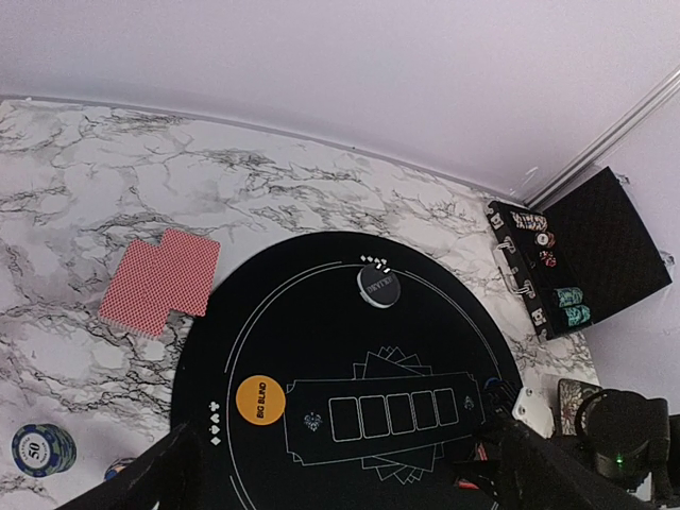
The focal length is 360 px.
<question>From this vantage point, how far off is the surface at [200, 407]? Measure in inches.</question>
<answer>11.4 inches.</answer>
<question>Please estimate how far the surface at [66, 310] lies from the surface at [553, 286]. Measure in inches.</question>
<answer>31.4 inches.</answer>
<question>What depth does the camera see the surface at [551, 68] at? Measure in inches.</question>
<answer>19.9 inches.</answer>
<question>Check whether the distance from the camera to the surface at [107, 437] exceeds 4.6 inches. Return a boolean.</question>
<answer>True</answer>
